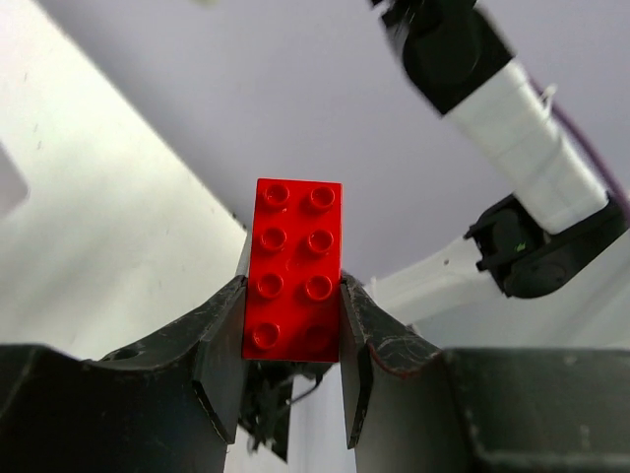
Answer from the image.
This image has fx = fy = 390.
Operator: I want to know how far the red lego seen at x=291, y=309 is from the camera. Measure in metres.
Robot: 0.138
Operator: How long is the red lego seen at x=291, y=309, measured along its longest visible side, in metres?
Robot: 0.068
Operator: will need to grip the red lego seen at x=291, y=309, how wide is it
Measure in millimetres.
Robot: 33
